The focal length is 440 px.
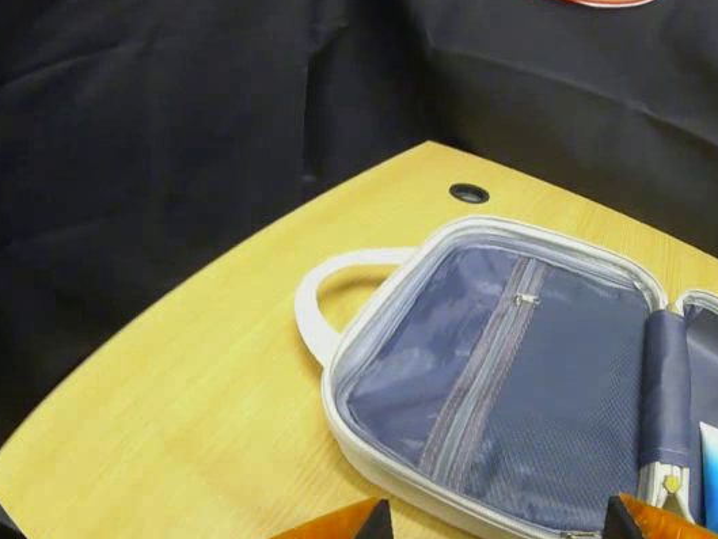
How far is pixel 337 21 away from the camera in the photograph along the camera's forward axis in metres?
0.64

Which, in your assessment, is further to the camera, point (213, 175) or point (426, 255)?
point (213, 175)

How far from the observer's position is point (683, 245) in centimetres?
52.8

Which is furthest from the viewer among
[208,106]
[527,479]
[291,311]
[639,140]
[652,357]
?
[208,106]

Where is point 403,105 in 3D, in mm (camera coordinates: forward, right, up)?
(709, 56, 323)

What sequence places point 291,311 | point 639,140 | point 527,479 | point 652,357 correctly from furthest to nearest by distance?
point 639,140 > point 291,311 > point 652,357 > point 527,479

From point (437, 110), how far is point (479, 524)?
669mm

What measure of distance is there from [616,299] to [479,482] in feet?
0.77

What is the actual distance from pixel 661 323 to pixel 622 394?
8.7 cm

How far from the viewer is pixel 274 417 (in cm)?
27.3

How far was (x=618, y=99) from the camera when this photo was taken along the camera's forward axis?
0.49 m

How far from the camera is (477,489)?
0.19m

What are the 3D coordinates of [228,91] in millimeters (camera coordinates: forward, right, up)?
(657, -242, 334)

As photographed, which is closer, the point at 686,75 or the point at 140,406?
the point at 140,406

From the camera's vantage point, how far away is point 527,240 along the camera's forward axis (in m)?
0.36

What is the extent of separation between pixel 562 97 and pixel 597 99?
0.05 meters

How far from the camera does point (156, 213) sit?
0.73m

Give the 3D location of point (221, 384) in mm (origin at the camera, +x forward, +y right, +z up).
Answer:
(293, -103, -86)

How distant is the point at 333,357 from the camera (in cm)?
22.9

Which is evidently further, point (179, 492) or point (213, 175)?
point (213, 175)

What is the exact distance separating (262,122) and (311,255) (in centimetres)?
42.2

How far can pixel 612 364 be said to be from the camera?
0.861ft

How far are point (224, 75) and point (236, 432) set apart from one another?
628mm
